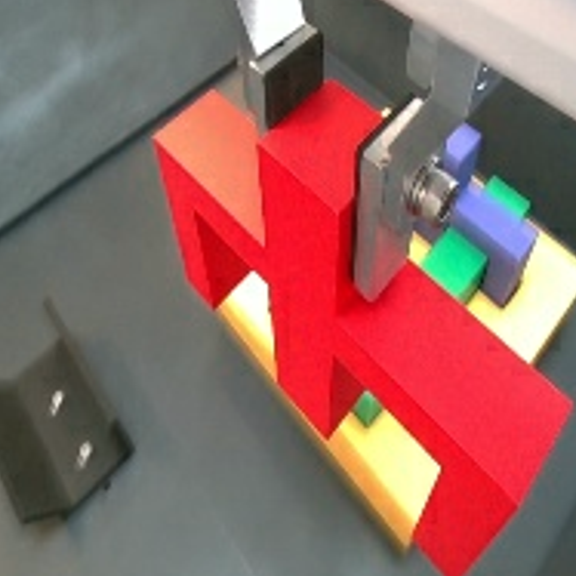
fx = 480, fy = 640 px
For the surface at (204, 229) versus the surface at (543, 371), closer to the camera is the surface at (204, 229).
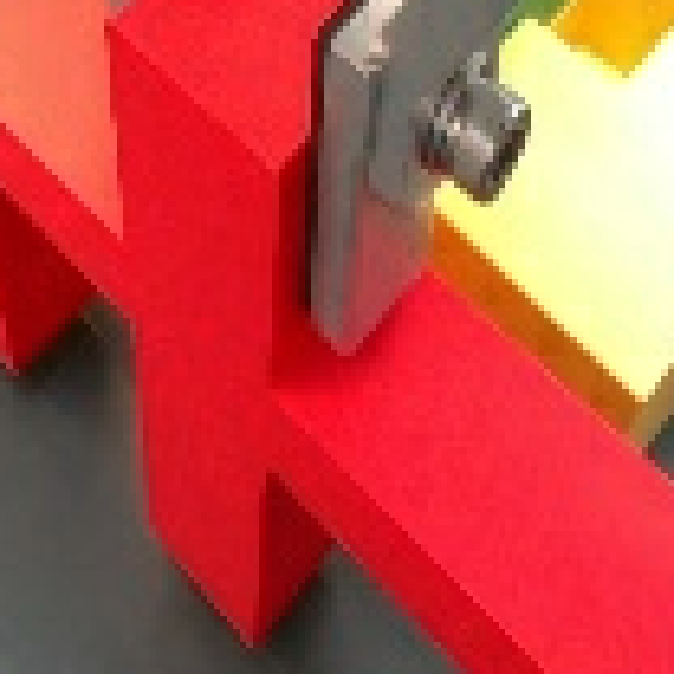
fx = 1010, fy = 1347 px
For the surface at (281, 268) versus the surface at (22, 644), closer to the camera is the surface at (281, 268).
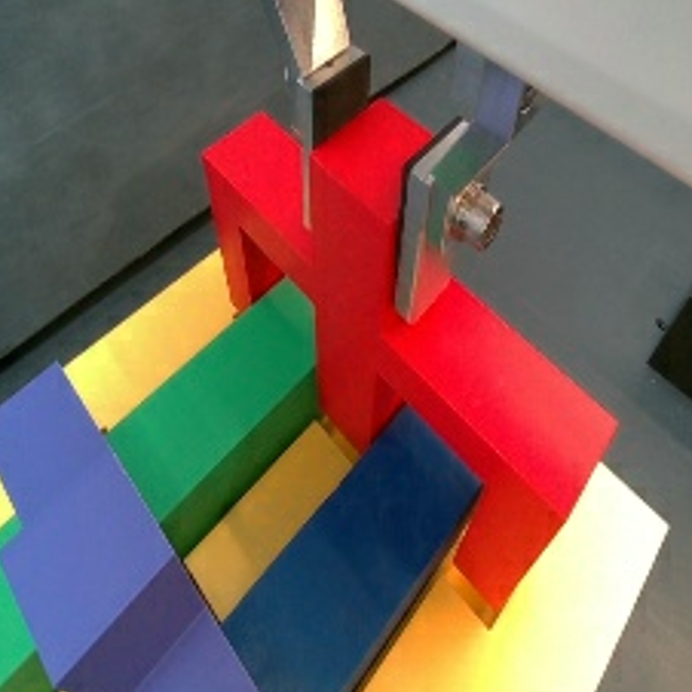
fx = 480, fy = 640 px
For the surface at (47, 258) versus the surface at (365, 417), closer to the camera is the surface at (365, 417).
